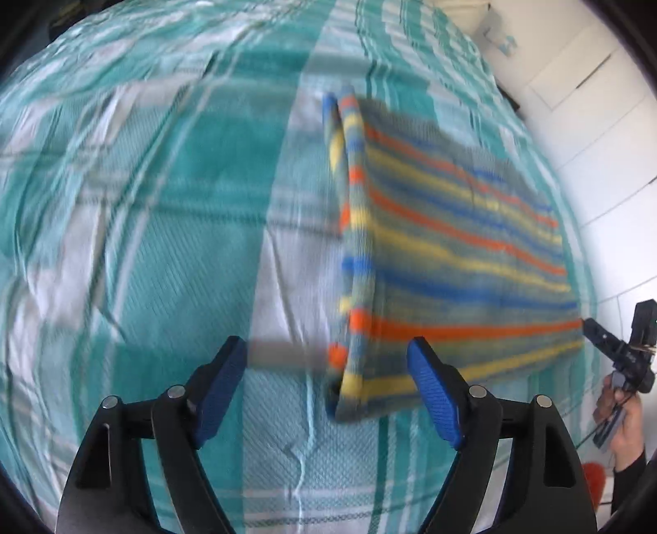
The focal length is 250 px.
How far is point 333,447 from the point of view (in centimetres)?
11.4

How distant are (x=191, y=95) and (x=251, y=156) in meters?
0.09

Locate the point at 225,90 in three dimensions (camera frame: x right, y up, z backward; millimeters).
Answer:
(-85, 154, -162)

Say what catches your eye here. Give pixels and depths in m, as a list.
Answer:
- small garment (452, 247): 0.184 m

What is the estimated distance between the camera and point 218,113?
0.505 ft

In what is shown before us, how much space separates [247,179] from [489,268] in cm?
20.9

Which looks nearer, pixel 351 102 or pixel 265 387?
pixel 265 387

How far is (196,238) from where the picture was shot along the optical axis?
12.5 centimetres

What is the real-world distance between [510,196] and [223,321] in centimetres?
33.1

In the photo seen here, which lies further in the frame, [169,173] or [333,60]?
[333,60]

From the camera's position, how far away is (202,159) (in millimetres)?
140

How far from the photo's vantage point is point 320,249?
148mm

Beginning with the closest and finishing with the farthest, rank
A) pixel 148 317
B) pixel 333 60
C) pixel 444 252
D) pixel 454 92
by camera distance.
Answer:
pixel 148 317 → pixel 444 252 → pixel 333 60 → pixel 454 92

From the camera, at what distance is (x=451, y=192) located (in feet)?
0.69

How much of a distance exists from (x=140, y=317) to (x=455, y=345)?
19.3 cm

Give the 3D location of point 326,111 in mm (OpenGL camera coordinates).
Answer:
(1, 128, -172)

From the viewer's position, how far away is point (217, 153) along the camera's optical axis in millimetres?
145

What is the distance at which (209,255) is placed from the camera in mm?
125
